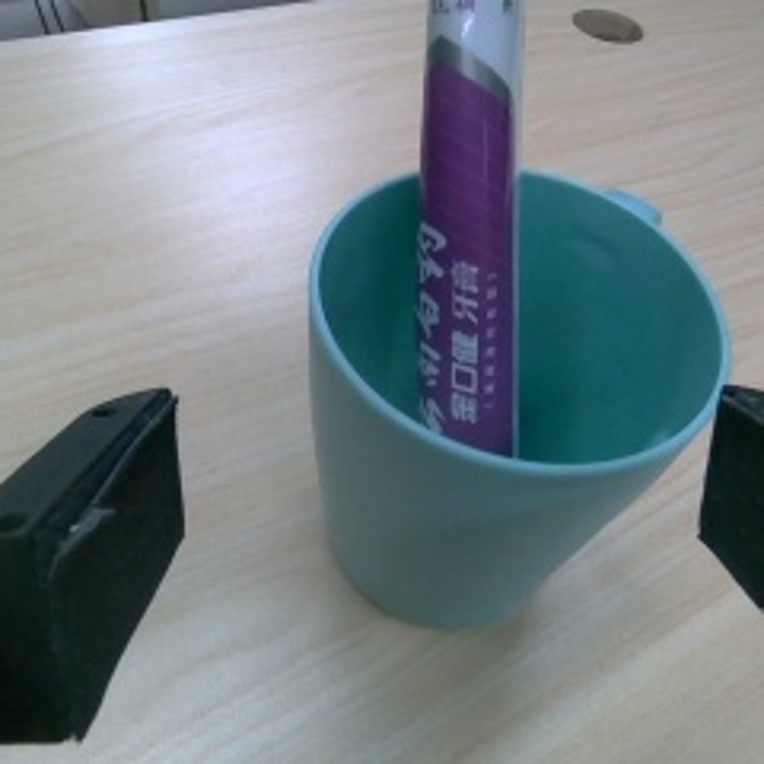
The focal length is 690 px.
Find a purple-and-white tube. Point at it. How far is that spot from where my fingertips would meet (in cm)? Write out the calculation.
Where the fingertips would meet: pixel (434, 428), depth ~ 11.4 cm
Purple-and-white tube: pixel (472, 90), depth ~ 12.9 cm
Ahead = object depth - fingertip depth = 12.9 - 11.4 = 1.5 cm
Right of the fingertips ~ 0.8 cm
Down from the fingertips ~ -6.2 cm
Total distance = sqrt(ahead**2 + right**2 + down**2) = sqrt(1.5**2 + 0.8**2 + (-6.2)**2) = 6.4 cm
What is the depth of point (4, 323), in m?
0.25
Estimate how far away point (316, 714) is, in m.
0.18
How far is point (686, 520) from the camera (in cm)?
22.9
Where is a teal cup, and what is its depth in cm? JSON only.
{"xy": [456, 520], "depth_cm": 13.5}
